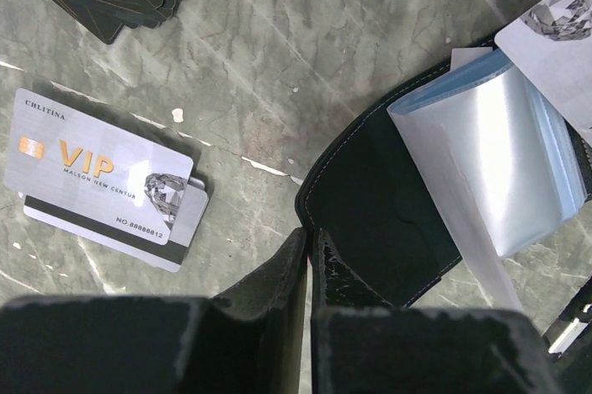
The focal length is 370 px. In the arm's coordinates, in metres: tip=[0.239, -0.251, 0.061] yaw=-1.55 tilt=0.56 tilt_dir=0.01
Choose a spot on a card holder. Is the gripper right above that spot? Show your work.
Card holder: at (376, 209)
Spot straight below the gripper: (313, 211)
Gap right in the image ≈ 0.032 m
Gap up in the image ≈ -0.003 m
Image right, in the arm's axes = (cos(yaw), sin(yaw)) = (cos(-1.55), sin(-1.55)) = (0.021, -1.000)
Image up, in the arm's axes = (-sin(yaw), cos(yaw)) = (1.000, 0.021)
Move = gap right * image right + gap up * image up = 0.032 * (0.021, -1.000) + (-0.003) * (1.000, 0.021) = (-0.002, -0.032) m
New position = tip + move = (0.239, -0.251) + (-0.002, -0.032) = (0.237, -0.283) m
Length of the move = sqrt((-0.002)^2 + (-0.032)^2) = 0.032 m
Lined up (within 0.02 m)? 0.032 >= 0.02, so no
